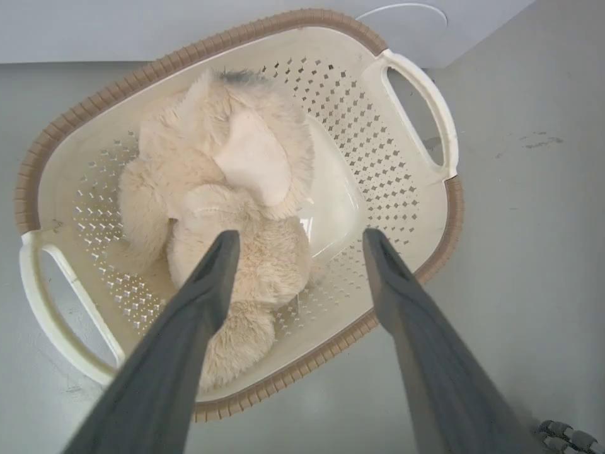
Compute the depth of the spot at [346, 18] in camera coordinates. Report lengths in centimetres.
Somewhere near 23.7 centimetres.
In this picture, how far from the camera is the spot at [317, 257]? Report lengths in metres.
I'd say 0.364 metres.
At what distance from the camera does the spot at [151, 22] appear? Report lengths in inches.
The depth is 10.8 inches.
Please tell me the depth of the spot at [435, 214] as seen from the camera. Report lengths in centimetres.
Roughly 26.6 centimetres from the viewpoint.
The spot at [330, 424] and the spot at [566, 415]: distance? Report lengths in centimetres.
Around 37.5 centimetres.
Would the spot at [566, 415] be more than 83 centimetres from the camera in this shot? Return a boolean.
false
